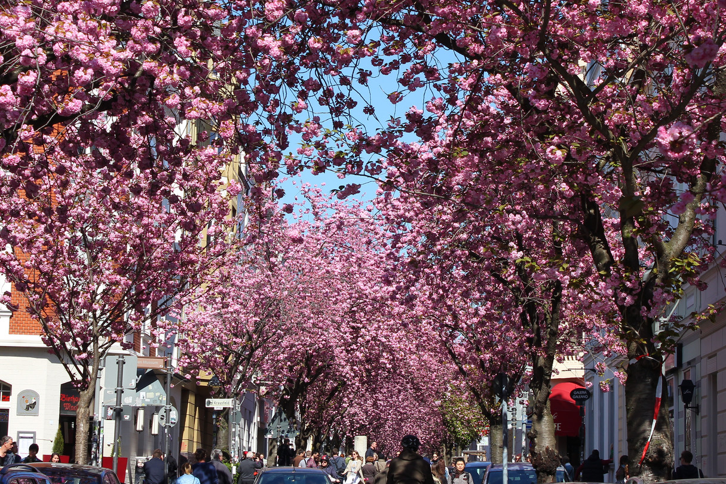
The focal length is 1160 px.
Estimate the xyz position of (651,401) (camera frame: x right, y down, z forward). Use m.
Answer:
(3.28, 1.81, 13.30)

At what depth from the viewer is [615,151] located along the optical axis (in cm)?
1157

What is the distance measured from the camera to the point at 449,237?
22441 millimetres

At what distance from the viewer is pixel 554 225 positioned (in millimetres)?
17256

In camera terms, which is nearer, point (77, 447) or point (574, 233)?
point (574, 233)

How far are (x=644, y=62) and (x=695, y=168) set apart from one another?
133 centimetres

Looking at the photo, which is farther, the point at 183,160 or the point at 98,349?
the point at 98,349

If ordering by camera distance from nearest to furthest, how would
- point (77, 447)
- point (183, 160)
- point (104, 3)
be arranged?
point (104, 3) → point (183, 160) → point (77, 447)

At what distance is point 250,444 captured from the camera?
75.7m

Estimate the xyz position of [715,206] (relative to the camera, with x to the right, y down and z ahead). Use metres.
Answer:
(4.12, -0.42, 13.63)

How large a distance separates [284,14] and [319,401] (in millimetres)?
46252

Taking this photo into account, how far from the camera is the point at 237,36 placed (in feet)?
38.1

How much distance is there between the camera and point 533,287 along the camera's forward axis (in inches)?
929

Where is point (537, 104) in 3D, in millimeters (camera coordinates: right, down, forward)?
(1863, -1471, 12408)

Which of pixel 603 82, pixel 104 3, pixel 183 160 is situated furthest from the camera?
pixel 183 160

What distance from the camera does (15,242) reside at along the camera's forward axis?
20.6 metres

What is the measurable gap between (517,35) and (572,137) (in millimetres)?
1690

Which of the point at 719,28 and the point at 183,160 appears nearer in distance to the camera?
the point at 719,28

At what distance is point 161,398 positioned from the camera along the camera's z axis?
25541 millimetres

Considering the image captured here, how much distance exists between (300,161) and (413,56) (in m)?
1.77

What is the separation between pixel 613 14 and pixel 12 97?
5.73m

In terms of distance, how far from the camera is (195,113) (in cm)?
1101

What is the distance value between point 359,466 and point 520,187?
37.6m
